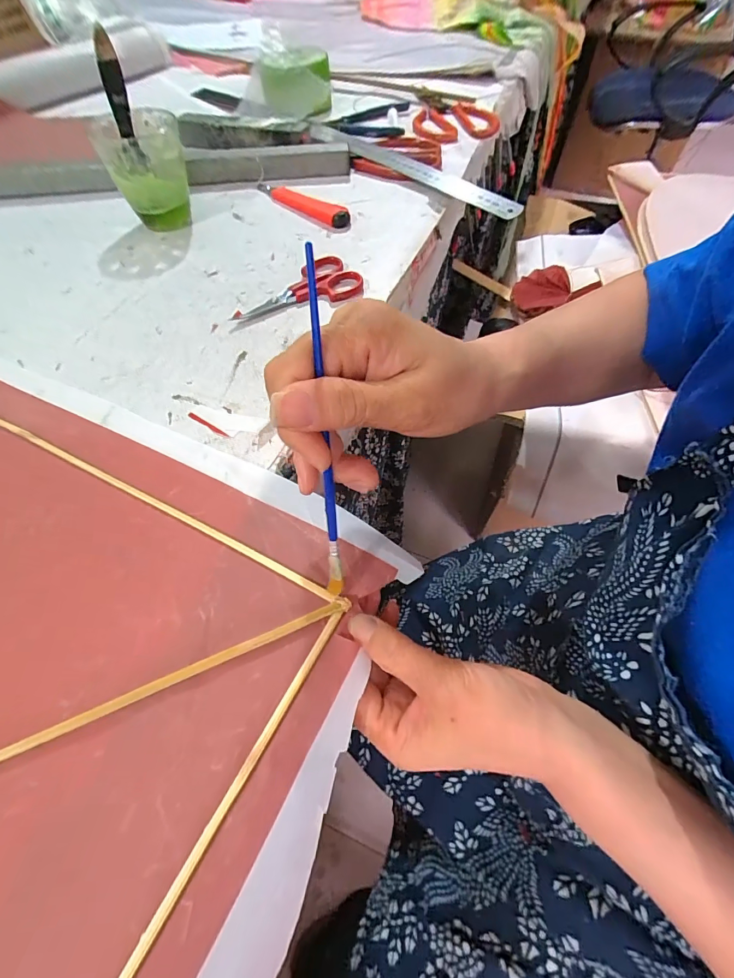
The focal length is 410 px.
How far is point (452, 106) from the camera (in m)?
0.58
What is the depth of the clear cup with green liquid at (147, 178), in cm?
42.8
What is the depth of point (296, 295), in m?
0.37
